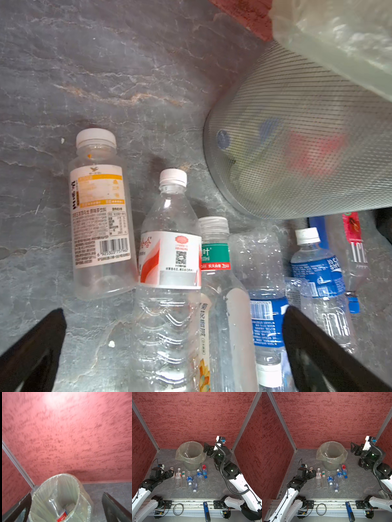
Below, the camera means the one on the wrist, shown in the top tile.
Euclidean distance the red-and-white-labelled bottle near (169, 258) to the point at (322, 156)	175 millimeters
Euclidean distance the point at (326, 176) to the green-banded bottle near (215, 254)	137 millimeters
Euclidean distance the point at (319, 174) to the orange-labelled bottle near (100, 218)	220 millimeters
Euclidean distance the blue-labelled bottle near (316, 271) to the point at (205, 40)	402 millimeters
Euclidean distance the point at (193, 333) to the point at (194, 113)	279 millimeters
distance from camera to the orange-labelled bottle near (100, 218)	186 millimeters
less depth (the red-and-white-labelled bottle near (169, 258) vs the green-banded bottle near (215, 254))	the red-and-white-labelled bottle
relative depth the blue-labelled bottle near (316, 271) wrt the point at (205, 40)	-65 millimeters
